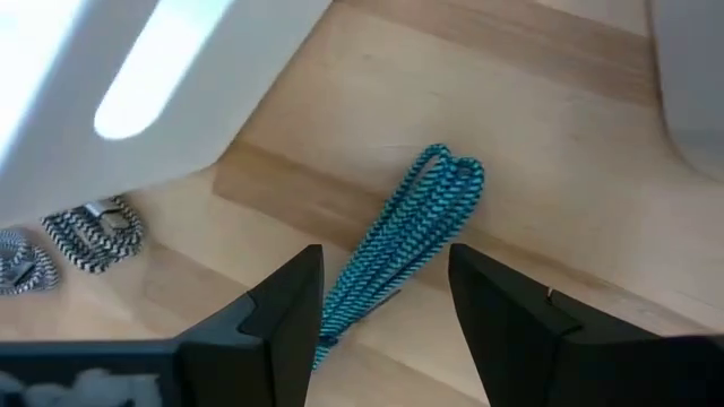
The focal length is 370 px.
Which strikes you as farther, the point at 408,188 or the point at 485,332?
the point at 408,188

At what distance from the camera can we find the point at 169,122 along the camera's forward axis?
9.6 cm

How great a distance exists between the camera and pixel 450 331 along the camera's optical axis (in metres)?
0.135

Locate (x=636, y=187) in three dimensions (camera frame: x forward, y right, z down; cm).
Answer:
(11.4, 8.5, -0.5)

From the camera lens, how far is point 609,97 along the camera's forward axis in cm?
11.2

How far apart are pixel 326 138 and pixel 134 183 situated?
0.204ft

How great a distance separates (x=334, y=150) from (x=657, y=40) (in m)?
0.103

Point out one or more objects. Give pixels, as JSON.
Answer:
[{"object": "teal cable", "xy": [419, 226]}]

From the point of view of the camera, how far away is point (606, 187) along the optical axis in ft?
0.379

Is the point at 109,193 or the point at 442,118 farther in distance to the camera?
the point at 442,118

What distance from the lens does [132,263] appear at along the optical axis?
0.530ft

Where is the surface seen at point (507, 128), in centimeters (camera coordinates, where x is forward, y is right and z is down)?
(11.9, 4.7, -2.4)

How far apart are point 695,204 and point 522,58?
2.70 inches

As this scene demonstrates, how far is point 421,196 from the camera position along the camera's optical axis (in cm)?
12.2

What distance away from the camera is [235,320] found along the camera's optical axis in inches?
2.48

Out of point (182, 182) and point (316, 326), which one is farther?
point (182, 182)

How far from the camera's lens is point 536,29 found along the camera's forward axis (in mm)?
113

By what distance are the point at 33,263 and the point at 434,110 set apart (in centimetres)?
18.9
